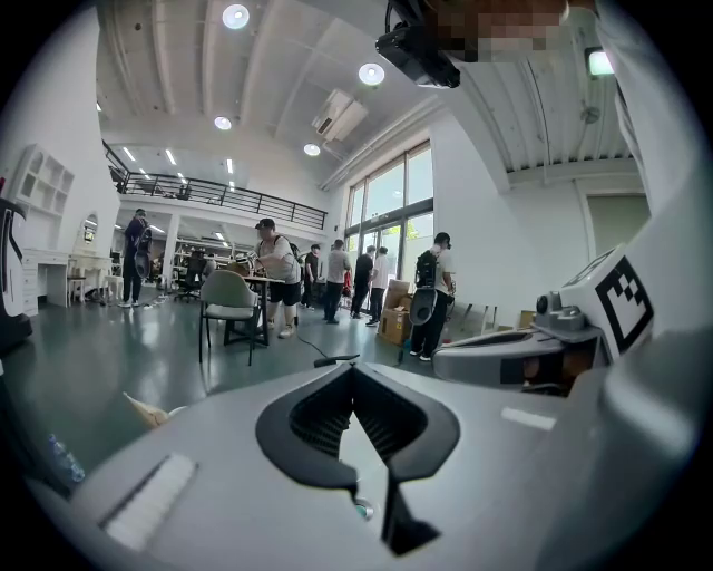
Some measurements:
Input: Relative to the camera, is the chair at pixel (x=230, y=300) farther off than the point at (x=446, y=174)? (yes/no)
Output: no
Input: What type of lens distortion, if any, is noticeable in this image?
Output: The image displays strong fisheye distortion with dark, rounded corners.
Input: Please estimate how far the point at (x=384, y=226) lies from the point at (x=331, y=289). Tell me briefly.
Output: Just about 2.39m.
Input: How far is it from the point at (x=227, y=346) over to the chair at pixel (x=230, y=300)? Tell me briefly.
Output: Roughly 0.72m in a straight line.
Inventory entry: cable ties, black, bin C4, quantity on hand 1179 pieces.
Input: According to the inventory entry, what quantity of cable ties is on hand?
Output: 1179 pieces
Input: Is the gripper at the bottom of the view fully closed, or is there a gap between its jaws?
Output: There is a gap between them.
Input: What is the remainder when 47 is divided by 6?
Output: The remainder is 5.
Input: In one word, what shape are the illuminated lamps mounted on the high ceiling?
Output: Round
